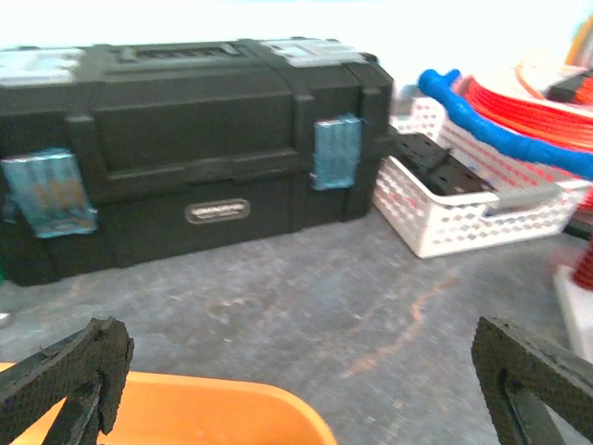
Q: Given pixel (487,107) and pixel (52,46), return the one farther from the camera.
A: Pixel (487,107) is further.
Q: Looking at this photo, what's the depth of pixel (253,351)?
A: Somewhere near 0.304 m.
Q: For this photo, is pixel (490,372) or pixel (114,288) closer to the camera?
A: It's pixel (490,372).
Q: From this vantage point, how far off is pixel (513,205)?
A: 0.370 m.
